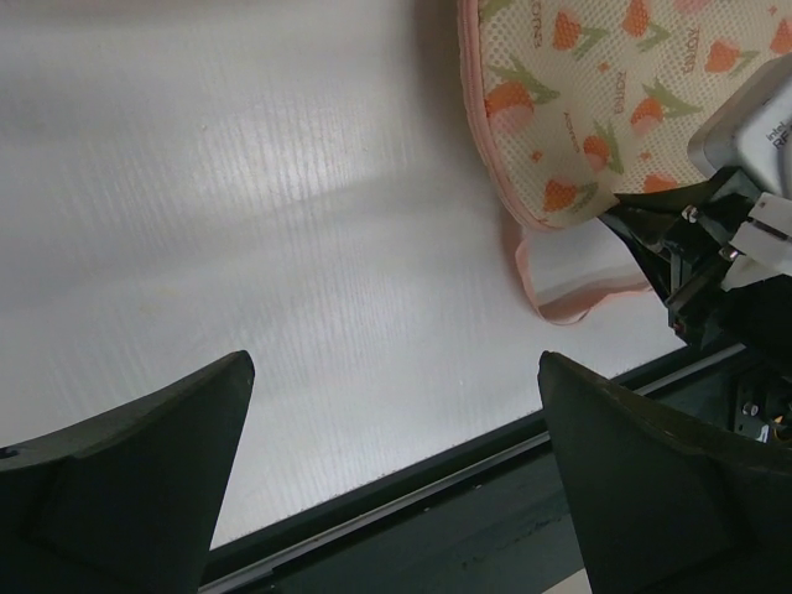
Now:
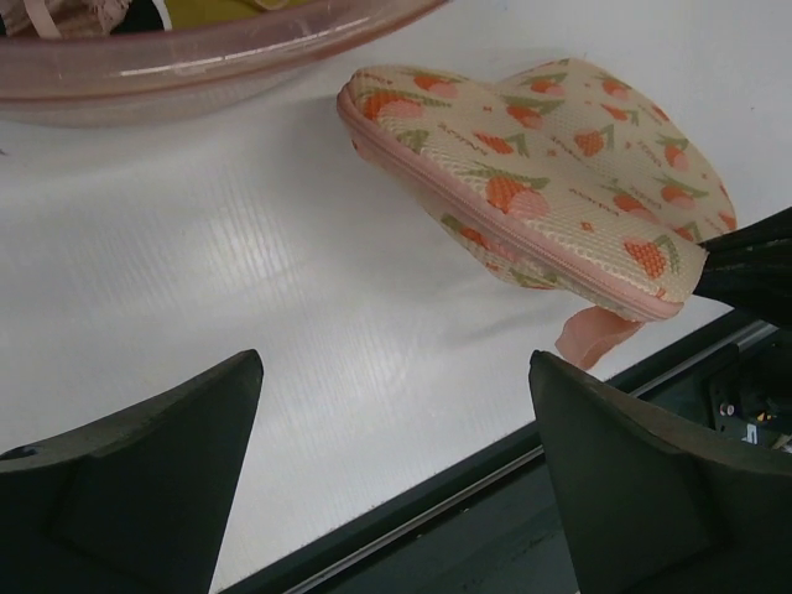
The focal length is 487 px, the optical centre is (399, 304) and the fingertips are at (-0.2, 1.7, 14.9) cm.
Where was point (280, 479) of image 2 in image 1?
[287, 436]
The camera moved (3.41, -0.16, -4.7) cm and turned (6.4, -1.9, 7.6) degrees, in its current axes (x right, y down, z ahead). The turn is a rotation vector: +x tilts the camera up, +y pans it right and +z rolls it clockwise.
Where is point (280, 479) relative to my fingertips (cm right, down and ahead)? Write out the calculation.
Same point in image 1: (287, 436)
Lens distortion: small
Without the rotation = (287, 436) rotated by (-6.4, 1.9, -7.6) degrees = (322, 509)
Disparity in x = 322 - 280 = 42 px
Pixels from centre = 322 - 399 = -77 px
Depth = (focal length * move right - pixels from centre * move ahead) / disparity = (487 * 3.41 - (-77) * (-4.7)) / 42 = (1660.67 - 361.9) / 42 = 1298.77 / 42 = 30.9 cm
Right of the camera = (x - centre x) * depth / focal length = (280 - 399) * 30.9 / 487 = -7.6 cm
Down from the camera = (y - centre y) * depth / focal length = (479 - 304) * 30.9 / 487 = 11.1 cm
Offset = (right, down, depth) - fingertips = (-7.6, 11.1, 30.9) - (-0.2, 1.7, 14.9) = (-7.4, 9.4, 16.0) cm
Between the fingers? no
